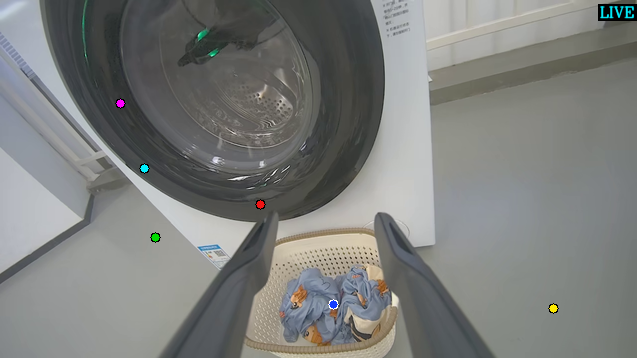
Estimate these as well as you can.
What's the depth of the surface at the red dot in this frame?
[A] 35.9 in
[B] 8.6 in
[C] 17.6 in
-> C
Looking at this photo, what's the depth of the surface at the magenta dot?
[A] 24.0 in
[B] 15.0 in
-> B
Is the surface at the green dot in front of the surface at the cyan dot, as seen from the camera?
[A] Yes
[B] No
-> B
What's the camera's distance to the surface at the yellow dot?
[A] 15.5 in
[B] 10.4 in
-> A
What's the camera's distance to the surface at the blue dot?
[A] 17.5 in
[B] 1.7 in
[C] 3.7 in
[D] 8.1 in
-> A
